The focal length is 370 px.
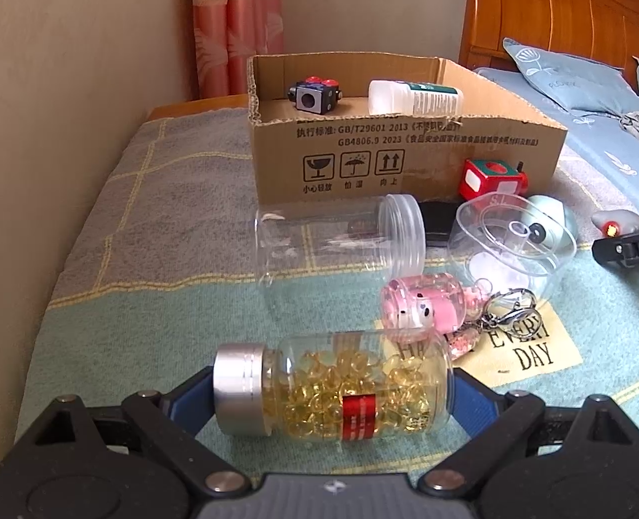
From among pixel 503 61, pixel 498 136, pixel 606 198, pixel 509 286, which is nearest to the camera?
pixel 509 286

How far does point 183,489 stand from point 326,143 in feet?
0.673

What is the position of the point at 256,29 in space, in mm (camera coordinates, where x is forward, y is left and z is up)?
(706, 143, 512)

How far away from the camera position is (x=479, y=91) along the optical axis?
36.3 cm

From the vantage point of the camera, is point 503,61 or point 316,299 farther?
point 503,61

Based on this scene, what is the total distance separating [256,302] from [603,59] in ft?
6.101

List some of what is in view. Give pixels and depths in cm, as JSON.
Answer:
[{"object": "white bottle", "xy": [414, 97], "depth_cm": 32.6}, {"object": "cardboard box", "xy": [439, 148], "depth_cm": 24.1}]

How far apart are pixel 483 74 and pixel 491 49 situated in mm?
161

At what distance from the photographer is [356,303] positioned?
211mm

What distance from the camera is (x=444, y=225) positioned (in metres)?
0.248

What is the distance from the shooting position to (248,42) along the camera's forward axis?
0.668m

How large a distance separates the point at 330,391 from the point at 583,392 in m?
0.151

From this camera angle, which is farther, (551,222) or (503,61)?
(503,61)

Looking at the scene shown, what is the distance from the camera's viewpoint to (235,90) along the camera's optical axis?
2.387 ft

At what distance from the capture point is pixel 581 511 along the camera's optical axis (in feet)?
0.127

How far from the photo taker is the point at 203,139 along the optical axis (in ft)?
1.193

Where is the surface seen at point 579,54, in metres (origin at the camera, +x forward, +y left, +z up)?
(1.128, -1.097, 0.911)

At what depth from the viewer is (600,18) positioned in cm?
102.7
